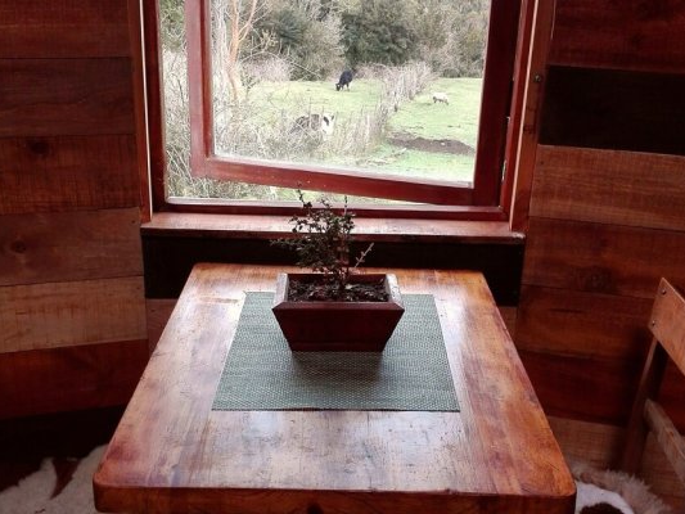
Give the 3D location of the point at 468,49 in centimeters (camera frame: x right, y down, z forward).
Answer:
(33, -55, 190)

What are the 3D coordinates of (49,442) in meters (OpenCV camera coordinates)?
(-0.84, 0.53, 2.02)

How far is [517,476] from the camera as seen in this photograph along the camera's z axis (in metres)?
1.06

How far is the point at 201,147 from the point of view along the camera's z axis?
199 cm

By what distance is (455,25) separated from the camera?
187cm

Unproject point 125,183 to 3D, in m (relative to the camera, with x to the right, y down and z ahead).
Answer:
(-0.56, -0.19, 1.83)

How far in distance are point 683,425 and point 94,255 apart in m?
1.65

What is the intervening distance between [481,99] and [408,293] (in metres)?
0.59

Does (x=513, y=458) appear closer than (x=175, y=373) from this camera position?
Yes

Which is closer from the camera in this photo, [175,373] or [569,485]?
[569,485]

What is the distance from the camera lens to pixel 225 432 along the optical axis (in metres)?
1.15

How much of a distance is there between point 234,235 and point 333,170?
35 centimetres

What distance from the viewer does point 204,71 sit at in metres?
1.91

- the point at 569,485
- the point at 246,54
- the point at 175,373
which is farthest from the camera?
the point at 246,54

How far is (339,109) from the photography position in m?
1.96

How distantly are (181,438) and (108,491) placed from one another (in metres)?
0.15

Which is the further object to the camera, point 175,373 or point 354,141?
point 354,141

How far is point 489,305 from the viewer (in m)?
1.65

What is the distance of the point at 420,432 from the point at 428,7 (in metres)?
1.17

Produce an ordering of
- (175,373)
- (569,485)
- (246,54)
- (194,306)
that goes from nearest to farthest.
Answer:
1. (569,485)
2. (175,373)
3. (194,306)
4. (246,54)

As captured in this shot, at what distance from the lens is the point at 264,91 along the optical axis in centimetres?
195

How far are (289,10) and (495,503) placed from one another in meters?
1.35

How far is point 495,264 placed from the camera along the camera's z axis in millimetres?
1899
